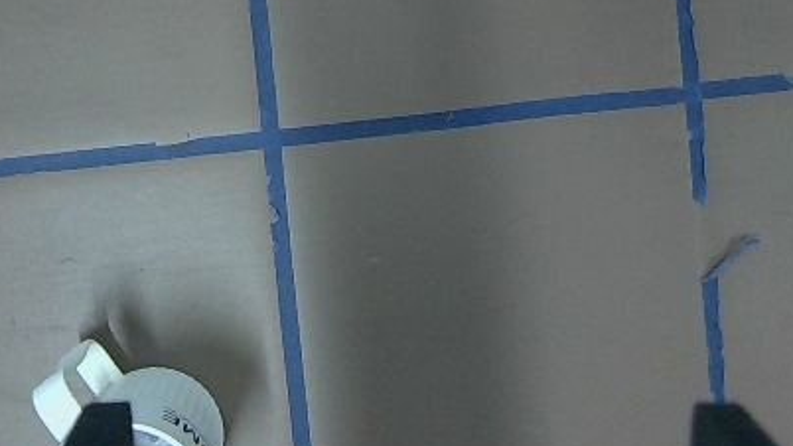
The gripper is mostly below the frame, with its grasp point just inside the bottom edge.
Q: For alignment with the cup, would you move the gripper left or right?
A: left
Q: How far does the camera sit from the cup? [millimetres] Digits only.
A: 439
